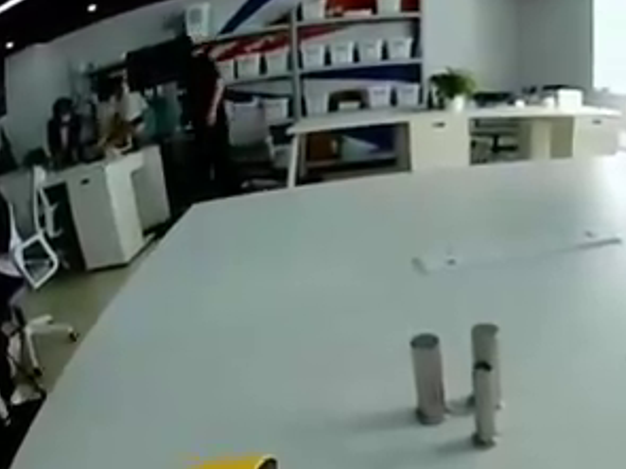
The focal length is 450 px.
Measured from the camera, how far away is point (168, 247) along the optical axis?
0.818m

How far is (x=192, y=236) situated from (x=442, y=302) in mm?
554

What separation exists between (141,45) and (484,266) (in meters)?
5.944

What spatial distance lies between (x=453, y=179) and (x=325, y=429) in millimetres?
795

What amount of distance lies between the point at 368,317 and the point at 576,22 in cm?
487.1

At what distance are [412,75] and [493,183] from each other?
15.163ft

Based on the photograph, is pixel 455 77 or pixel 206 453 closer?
pixel 206 453

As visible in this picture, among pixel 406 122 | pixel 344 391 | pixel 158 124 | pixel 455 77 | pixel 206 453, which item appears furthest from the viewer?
pixel 158 124

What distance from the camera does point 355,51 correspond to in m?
5.057

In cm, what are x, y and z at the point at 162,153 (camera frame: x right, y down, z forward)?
(-145.6, -74.2, 403.3)

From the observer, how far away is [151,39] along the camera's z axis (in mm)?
5233

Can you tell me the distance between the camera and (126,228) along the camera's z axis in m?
3.423

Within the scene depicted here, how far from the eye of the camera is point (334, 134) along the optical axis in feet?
16.915

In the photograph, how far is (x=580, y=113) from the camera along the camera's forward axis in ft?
9.347

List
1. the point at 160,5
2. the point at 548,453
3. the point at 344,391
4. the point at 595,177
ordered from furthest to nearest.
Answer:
the point at 160,5, the point at 595,177, the point at 344,391, the point at 548,453

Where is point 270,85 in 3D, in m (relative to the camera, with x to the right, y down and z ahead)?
(-0.593, -1.751, 5.223)

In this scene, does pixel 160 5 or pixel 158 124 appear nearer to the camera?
pixel 158 124

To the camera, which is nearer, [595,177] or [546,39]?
[595,177]

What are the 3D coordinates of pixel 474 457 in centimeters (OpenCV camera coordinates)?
(9.5, 14.3, 24.9)

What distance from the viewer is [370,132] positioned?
5.114 metres

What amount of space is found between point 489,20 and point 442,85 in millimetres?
2598

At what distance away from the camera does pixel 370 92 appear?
5157 mm

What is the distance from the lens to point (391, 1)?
16.068 feet
